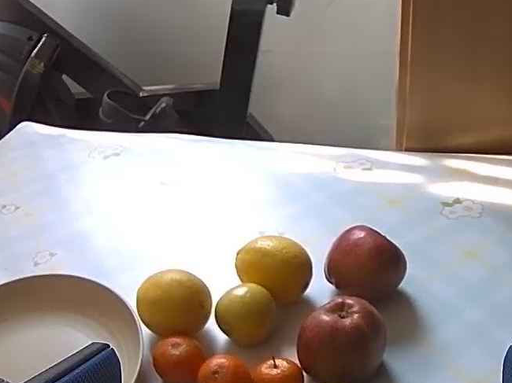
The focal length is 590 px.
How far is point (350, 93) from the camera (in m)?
1.371
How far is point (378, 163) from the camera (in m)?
0.670
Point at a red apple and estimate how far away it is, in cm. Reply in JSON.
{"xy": [340, 344], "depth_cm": 39.7}
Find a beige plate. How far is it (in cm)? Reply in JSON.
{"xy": [12, 330], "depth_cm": 45.4}
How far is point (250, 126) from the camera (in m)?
1.132
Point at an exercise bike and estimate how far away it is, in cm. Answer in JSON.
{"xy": [12, 64], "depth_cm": 105.7}
